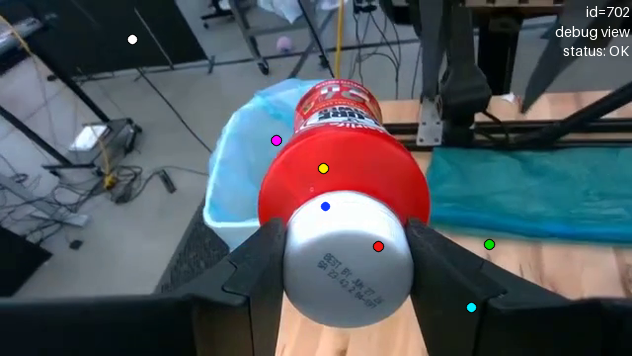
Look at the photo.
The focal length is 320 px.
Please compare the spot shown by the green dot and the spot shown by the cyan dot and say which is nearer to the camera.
spot shown by the cyan dot
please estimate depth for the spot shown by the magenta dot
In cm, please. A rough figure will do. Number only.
47
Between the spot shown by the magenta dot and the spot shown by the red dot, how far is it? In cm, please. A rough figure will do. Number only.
40
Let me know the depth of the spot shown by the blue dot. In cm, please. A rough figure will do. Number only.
9
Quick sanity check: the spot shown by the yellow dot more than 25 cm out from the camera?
no
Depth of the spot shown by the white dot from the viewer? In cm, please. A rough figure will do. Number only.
326
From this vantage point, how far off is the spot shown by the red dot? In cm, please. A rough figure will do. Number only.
9
